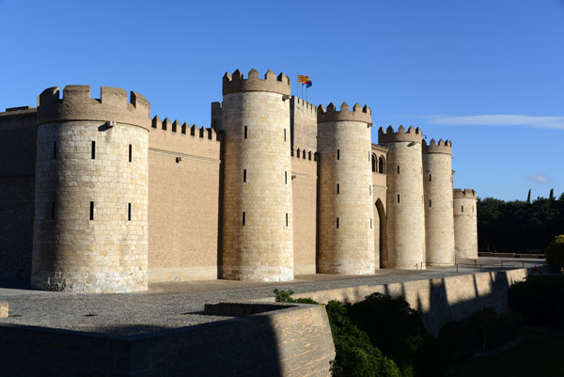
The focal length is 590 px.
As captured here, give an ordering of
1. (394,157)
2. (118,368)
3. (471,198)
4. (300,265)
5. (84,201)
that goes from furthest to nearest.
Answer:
1. (471,198)
2. (394,157)
3. (300,265)
4. (84,201)
5. (118,368)

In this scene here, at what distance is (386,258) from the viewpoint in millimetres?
39281

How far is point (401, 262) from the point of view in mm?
38875

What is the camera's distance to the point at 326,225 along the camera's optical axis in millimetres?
33500

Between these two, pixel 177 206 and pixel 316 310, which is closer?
pixel 316 310

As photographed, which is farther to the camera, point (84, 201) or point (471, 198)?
point (471, 198)

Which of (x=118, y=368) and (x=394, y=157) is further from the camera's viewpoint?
(x=394, y=157)

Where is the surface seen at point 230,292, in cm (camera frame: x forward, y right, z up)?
(2064, -179, -365)

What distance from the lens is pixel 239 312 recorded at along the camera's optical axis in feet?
46.5

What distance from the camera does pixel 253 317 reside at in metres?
11.7

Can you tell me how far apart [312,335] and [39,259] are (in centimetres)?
1172

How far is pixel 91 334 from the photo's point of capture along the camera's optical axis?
947 centimetres

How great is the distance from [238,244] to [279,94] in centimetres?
744

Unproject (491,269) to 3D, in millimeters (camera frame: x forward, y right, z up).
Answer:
(39281, 13933, -5385)

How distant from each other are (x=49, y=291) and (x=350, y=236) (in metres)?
17.6

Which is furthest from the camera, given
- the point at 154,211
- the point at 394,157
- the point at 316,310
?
the point at 394,157

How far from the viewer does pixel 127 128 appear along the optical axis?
21.3 metres

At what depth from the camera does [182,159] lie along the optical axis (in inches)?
1011

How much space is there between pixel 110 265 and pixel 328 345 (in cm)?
954

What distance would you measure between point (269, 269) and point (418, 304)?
7115mm

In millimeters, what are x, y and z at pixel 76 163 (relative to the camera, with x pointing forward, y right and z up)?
(20359, -7092, 876)

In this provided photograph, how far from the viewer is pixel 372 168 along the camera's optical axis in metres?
39.5

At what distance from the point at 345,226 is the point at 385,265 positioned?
7604 millimetres
